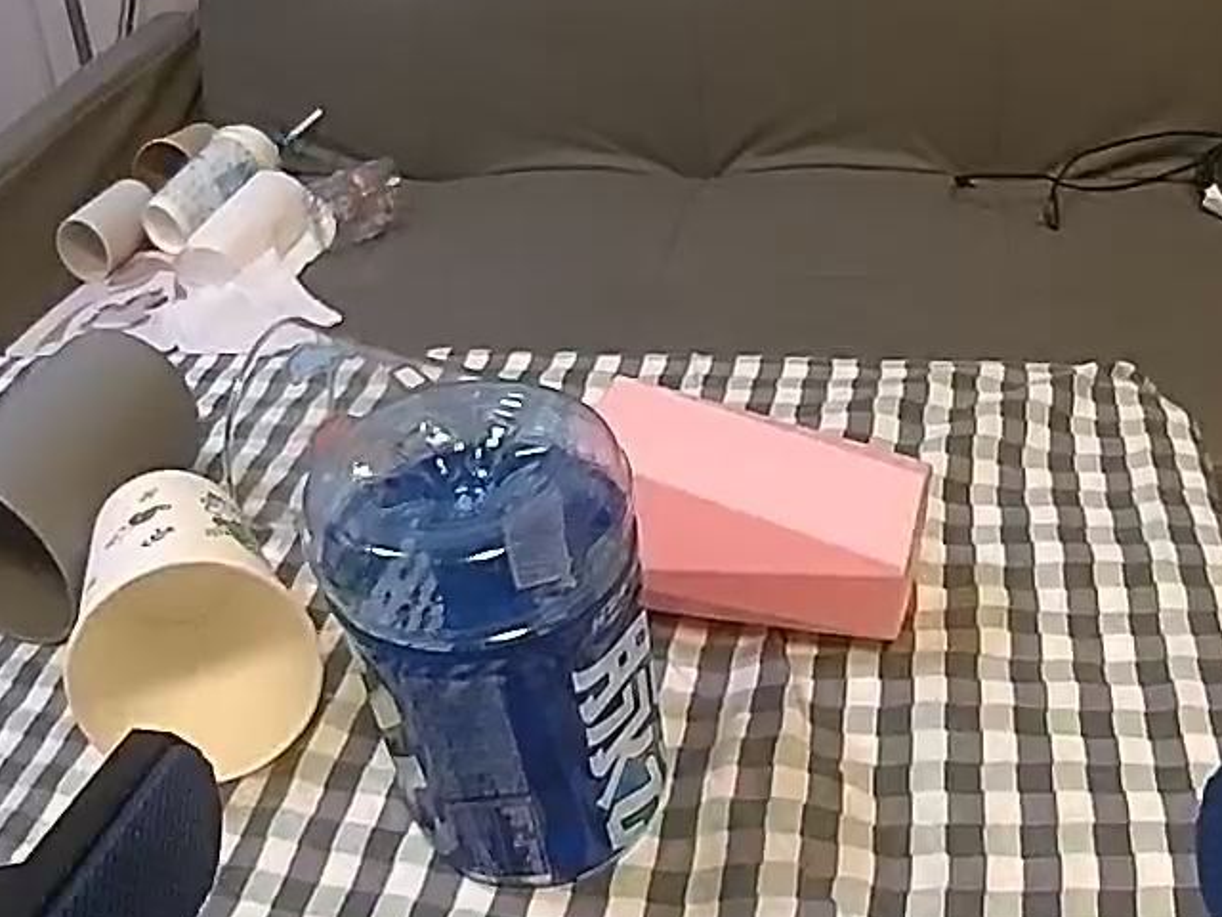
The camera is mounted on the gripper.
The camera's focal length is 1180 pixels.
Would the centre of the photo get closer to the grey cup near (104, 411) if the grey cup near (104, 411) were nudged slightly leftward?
no
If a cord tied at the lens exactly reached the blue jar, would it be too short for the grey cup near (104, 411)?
yes
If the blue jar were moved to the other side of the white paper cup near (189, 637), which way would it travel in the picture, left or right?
left
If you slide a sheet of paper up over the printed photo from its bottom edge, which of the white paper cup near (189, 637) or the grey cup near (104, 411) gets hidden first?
the white paper cup
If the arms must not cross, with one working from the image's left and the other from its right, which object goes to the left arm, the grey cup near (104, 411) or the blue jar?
the grey cup
